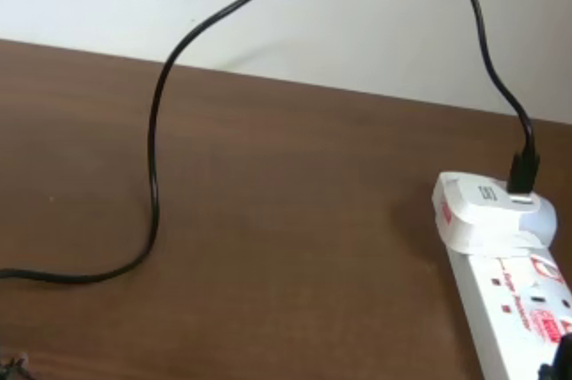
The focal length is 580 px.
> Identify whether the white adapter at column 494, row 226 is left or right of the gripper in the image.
Right.
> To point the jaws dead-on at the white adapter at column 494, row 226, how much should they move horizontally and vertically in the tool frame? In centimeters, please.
13.2 cm right, 12.3 cm down.
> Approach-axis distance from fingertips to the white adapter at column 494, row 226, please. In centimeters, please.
23.4 cm.
